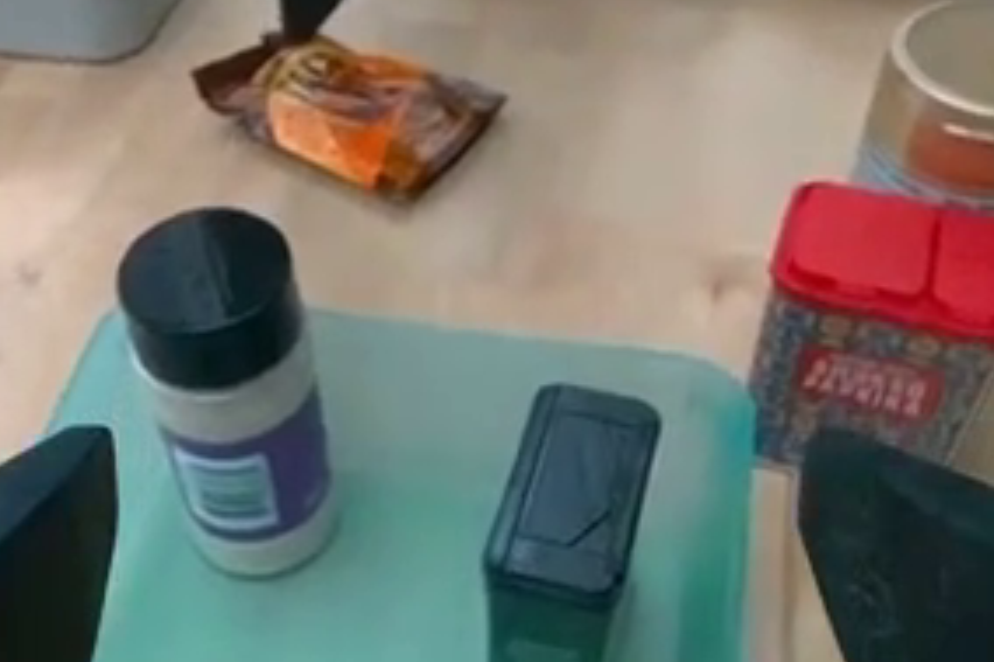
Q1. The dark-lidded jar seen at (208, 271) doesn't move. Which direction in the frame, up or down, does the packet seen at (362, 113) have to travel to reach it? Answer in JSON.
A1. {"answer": "down"}

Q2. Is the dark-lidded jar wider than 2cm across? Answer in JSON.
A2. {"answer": true}

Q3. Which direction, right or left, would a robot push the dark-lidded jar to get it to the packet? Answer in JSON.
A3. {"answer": "right"}

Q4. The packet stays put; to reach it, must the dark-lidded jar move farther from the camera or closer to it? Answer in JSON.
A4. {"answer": "farther"}

